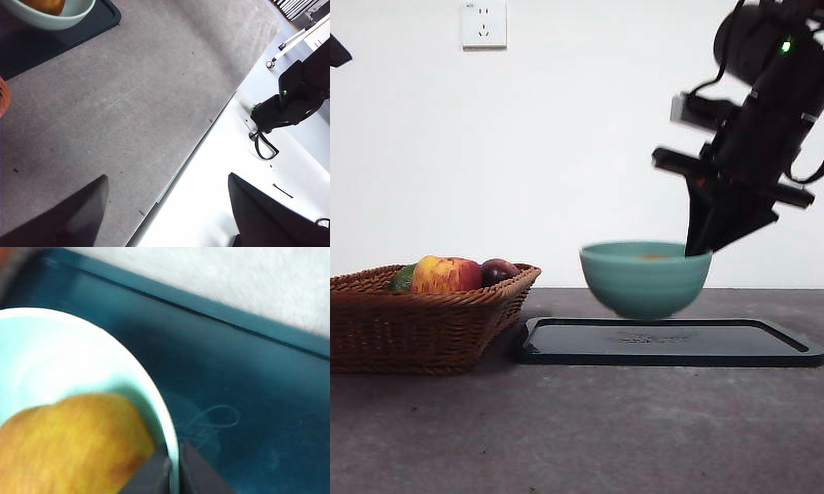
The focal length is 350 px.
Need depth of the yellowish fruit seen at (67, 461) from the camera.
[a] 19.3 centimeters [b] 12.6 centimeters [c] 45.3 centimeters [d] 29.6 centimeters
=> b
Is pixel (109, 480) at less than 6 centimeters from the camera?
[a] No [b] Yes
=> a
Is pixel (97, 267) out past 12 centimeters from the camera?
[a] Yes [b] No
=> a
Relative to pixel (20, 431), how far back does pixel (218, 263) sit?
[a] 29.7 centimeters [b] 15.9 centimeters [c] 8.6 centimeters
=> c
